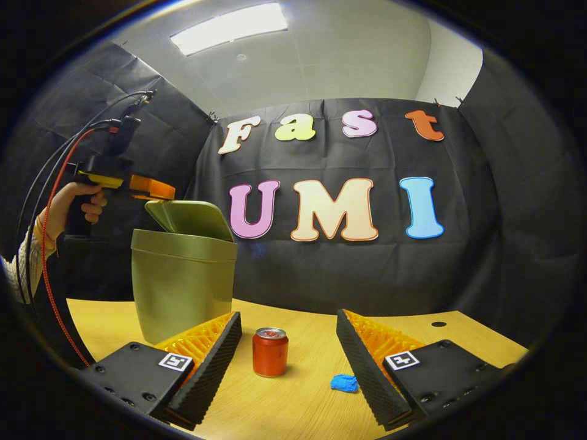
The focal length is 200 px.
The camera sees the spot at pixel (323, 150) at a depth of 95.0 cm.
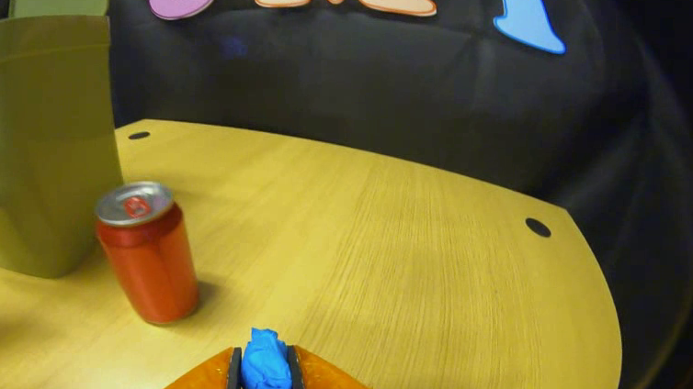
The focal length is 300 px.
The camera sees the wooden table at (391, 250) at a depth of 33.6 cm.
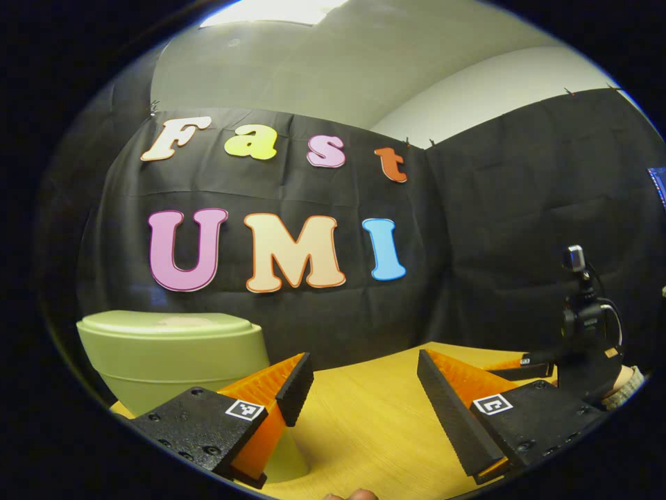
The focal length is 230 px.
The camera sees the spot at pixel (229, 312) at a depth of 61.4 cm.
